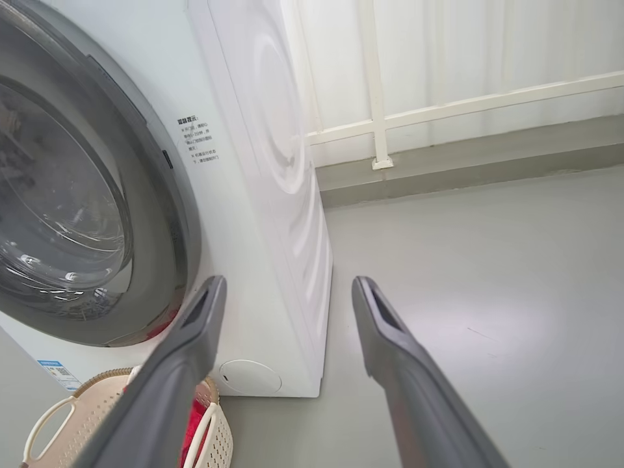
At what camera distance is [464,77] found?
45.42 inches

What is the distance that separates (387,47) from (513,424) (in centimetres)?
112.3

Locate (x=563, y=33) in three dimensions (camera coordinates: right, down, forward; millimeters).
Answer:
(811, -647, 1065)

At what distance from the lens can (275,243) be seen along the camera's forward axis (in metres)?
0.420

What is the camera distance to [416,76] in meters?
1.165

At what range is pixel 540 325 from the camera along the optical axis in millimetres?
625

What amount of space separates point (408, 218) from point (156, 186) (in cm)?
86.9

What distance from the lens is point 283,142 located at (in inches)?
20.20

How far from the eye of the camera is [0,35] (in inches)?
9.65

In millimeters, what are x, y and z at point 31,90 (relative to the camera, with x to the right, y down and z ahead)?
(-279, -144, 281)

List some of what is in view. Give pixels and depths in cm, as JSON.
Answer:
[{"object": "railing", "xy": [482, 102], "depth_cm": 112.3}]

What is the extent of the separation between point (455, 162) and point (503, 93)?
0.276 metres

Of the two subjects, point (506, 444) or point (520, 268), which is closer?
point (506, 444)

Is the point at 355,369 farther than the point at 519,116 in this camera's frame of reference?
No

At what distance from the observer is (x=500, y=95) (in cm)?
111.9

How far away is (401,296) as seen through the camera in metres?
0.766

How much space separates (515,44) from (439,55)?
238 mm

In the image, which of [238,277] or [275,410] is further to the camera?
[275,410]
